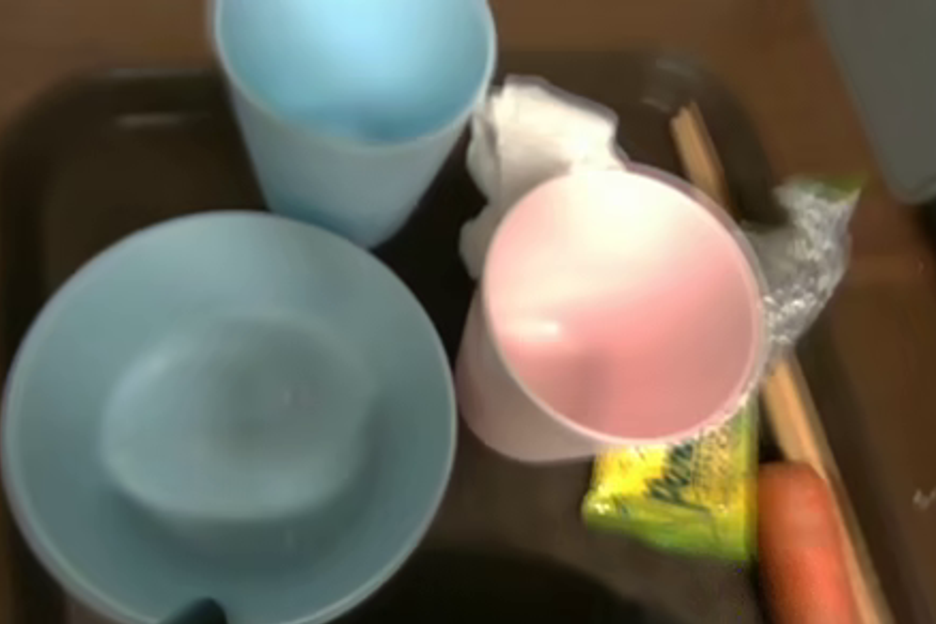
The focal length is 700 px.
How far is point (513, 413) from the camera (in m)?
0.189
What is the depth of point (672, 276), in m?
0.199
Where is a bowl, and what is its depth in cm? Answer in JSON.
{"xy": [229, 417], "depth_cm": 23.4}
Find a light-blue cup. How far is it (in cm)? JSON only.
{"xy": [357, 73], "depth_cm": 21.8}
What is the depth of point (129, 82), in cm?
26.3
